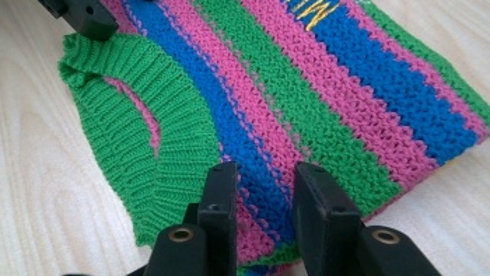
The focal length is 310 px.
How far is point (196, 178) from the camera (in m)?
0.101
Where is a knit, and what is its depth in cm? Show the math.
Pixel: (266, 83)
Endpoints: (111, 184), (386, 15)
Span in the image = √((386 − 111)² + (184 − 15)²) = 323 px
Actual span ≈ 11.9 cm
Depth = focal length × actual span / span in the image = 310 × 11.9 / 323 = 11.4 cm
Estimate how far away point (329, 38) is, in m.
0.112
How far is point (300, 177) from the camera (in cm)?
8.7
